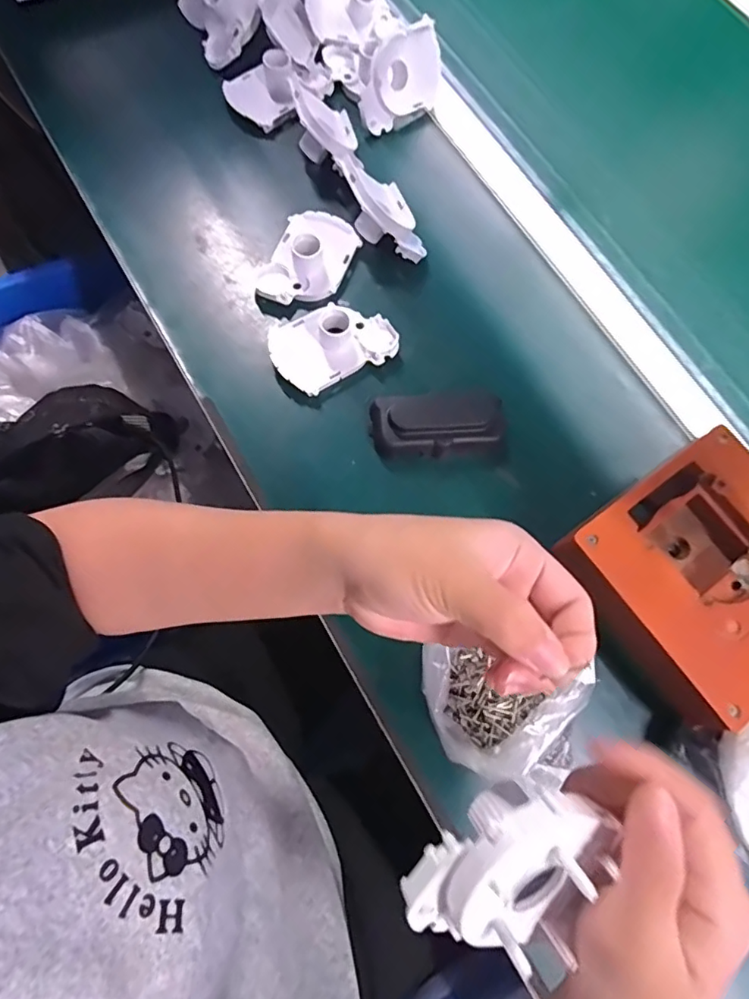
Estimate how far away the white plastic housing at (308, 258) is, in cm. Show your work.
Endpoints: (336, 216), (285, 306)
Real size ≈ 9.1 cm
Size in pixels = √((336 - 285)² + (306 - 216)²) = 103 px
Focal length ≈ 530 px
Depth = focal length · real size / size in pixels = 530 · 9.1 / 103 = 46.8 cm
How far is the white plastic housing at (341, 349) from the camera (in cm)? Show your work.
Endpoints: (277, 372), (388, 320)
Real size ≈ 10.3 cm
Size in pixels = √((388 - 277)² + (372 - 320)²) = 123 px
Depth = focal length · real size / size in pixels = 530 · 10.3 / 123 = 44.4 cm
